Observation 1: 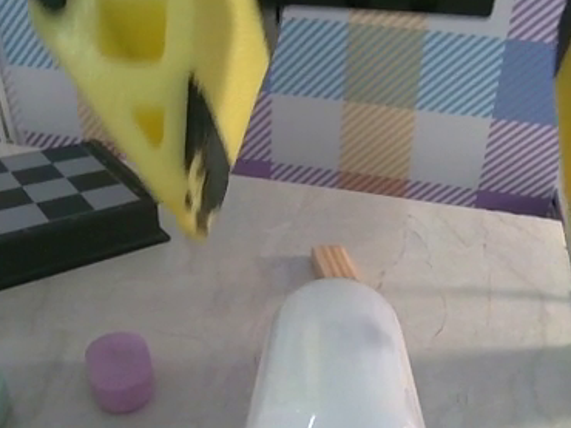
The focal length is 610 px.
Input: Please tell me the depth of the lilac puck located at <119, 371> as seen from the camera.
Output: about 38.7 cm
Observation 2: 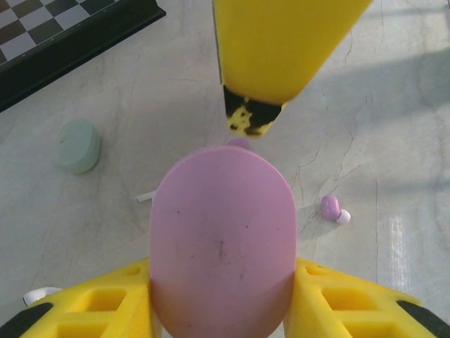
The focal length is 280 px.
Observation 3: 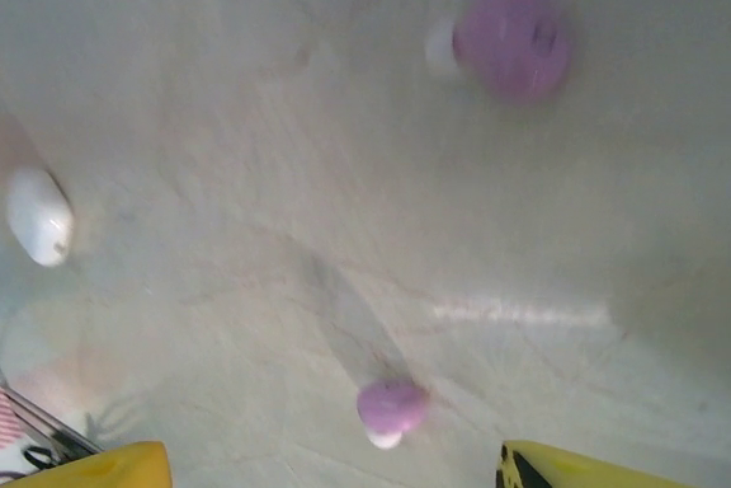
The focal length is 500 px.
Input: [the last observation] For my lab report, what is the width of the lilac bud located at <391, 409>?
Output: about 2.2 cm
